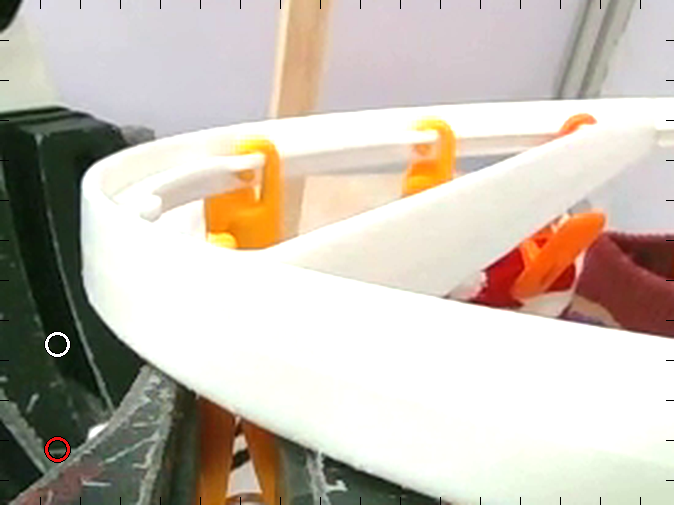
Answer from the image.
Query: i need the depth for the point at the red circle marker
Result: About 202mm
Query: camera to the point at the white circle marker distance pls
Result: About 214mm
